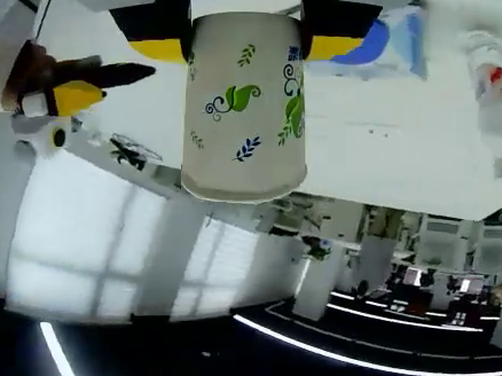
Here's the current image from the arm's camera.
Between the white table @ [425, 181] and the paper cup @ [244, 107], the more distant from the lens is the white table.
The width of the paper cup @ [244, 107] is 2 inches.
